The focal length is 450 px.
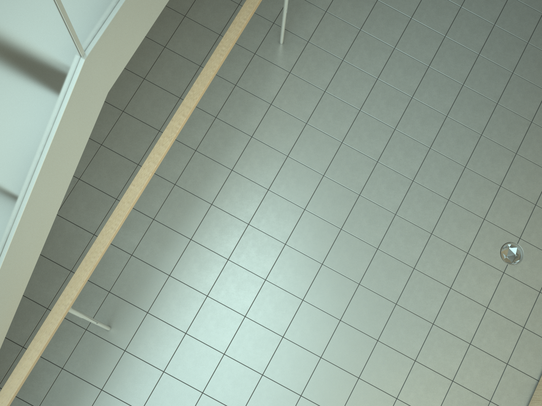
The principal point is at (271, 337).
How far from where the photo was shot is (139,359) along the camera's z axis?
3.28 metres

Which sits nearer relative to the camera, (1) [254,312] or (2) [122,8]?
(2) [122,8]

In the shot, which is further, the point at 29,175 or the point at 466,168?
the point at 466,168

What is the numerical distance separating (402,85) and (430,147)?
569mm

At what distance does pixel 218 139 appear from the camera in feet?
11.6

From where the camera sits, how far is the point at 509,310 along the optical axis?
3509mm

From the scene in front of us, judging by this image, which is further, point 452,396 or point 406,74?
point 406,74

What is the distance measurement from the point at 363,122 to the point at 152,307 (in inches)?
88.4

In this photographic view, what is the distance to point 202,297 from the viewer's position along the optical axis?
337 centimetres

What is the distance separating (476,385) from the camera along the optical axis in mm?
3417

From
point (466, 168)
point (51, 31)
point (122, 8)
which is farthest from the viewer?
point (466, 168)

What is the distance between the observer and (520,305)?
3.52 m

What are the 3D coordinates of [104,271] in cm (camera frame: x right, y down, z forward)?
(-124, -49, 335)

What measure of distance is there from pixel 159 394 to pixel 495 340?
8.48 ft

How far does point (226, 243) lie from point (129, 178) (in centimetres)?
90

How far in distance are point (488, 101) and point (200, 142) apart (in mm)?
2405

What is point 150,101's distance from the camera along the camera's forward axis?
354 cm

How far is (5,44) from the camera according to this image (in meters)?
1.45

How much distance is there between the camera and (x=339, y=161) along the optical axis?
11.7 feet

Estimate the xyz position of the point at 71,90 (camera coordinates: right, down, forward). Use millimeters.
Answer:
(-808, -1001, 1818)

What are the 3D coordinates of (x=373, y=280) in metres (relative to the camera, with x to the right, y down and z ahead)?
(0.79, -0.44, 3.47)

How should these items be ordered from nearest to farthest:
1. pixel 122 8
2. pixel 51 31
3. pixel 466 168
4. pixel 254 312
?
pixel 51 31, pixel 122 8, pixel 254 312, pixel 466 168

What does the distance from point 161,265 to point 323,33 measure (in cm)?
236
